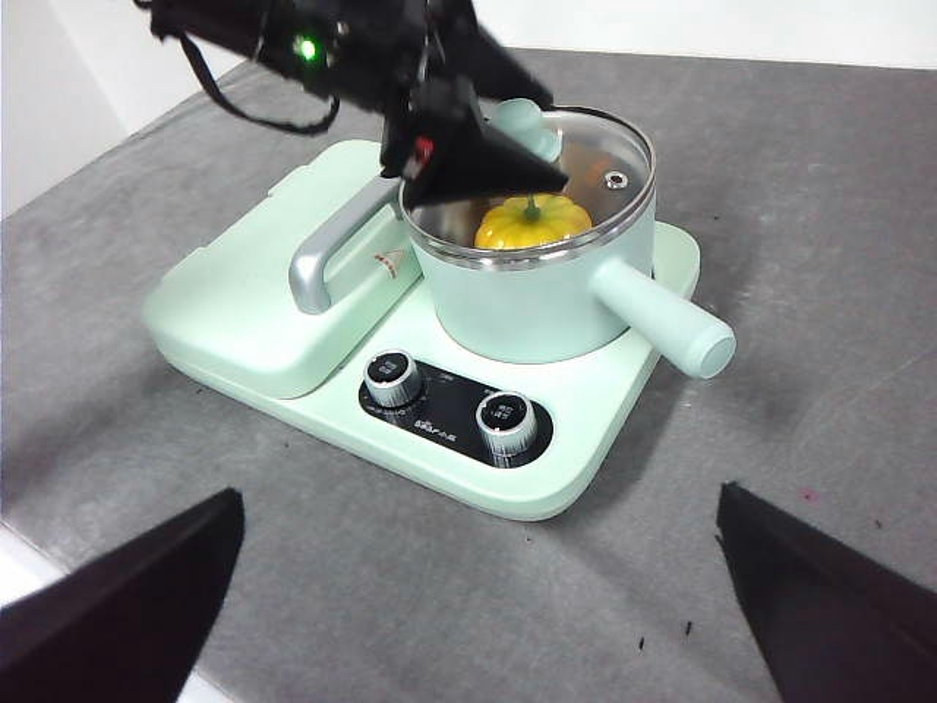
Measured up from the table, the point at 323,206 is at 3.5 in.
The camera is 14.4 in above the table.
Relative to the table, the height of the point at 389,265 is 3.2 in.
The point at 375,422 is 2.2 in above the table.
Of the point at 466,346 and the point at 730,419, the point at 730,419 is lower.
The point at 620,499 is 0.0 in above the table.
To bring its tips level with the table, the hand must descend 10.2 in.
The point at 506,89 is 7.6 in above the table.
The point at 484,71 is 8.2 in above the table.
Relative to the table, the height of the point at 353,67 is 9.4 in.
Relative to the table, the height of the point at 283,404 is 2.1 in.
